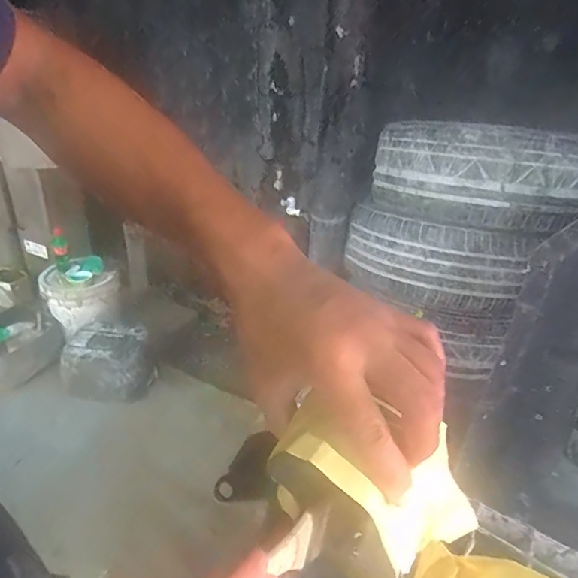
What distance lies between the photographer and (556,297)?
39.29 inches

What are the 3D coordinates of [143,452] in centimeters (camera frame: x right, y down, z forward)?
(-50.7, 57.3, 156.4)

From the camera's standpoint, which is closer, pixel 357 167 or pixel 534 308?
pixel 534 308

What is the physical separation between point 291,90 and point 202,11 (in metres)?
0.462

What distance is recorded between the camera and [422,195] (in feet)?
3.992

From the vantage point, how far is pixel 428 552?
300 mm

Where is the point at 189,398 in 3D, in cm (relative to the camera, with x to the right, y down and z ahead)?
(-36.9, 40.6, 166.6)

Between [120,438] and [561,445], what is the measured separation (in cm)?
133.7

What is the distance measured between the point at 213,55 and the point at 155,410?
4.674 ft

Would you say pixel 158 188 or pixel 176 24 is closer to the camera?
pixel 158 188

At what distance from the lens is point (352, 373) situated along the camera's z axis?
0.754 feet

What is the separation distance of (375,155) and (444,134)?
263mm

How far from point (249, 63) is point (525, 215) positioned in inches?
48.52

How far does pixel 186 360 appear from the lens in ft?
6.570

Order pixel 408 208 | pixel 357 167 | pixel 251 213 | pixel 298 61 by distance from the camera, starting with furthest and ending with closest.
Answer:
pixel 298 61
pixel 357 167
pixel 408 208
pixel 251 213

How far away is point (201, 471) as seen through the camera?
1.535 m

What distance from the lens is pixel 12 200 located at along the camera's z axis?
1.923 meters

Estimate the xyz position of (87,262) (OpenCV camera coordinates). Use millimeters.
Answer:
(-809, -105, 1823)

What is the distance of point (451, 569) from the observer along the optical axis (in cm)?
27.9

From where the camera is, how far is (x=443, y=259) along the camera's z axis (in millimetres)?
1252

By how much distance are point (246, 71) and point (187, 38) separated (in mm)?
283

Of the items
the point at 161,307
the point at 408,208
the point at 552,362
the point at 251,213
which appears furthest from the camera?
the point at 161,307

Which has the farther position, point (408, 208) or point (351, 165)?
point (351, 165)
